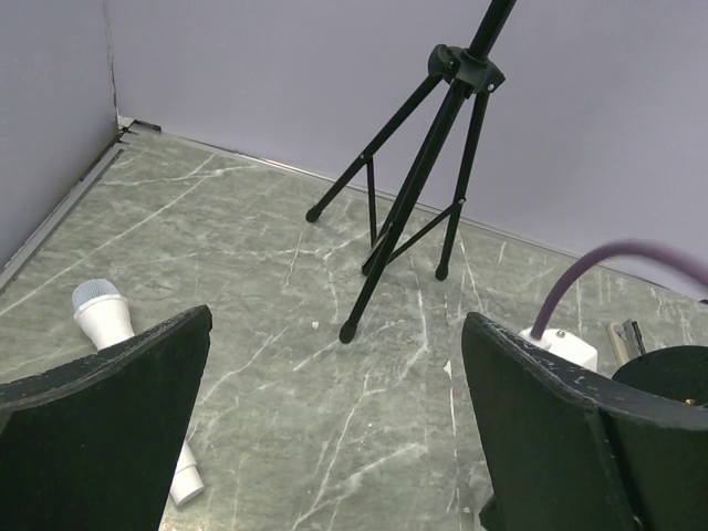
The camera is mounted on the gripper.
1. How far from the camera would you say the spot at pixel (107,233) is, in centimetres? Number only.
52.7
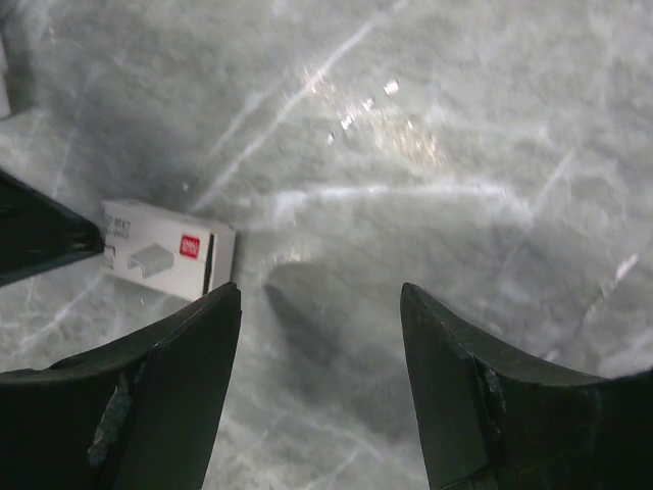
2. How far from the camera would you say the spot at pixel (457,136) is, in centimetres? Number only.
14.3
